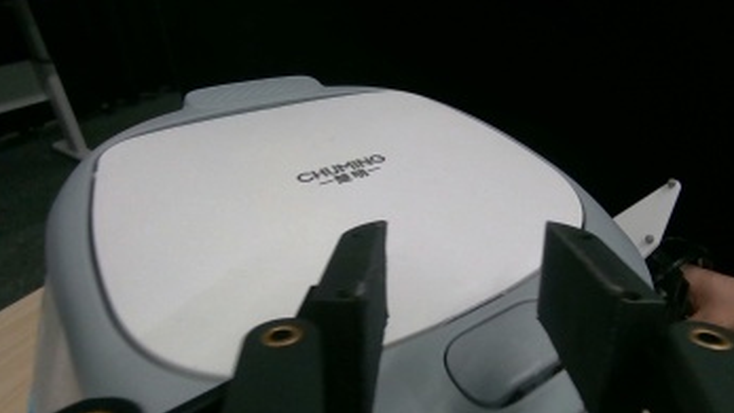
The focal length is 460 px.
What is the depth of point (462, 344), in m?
0.120
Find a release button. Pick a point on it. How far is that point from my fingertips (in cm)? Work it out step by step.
Where the fingertips would meet: at (466, 255), depth ≈ 11.2 cm
Release button: at (504, 342), depth ≈ 12.2 cm
Ahead = object depth - fingertip depth = 12.2 - 11.2 = 1.0 cm
Right of the fingertips ≈ 1.1 cm
Down from the fingertips ≈ 2.4 cm
Straight-line distance = √(ahead² + right² + down²) = √(1.0² + 1.1² + 2.4²) = 2.8 cm
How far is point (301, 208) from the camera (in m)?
0.161
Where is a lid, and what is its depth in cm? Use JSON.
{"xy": [314, 219], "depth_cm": 15.8}
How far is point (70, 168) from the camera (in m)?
1.744
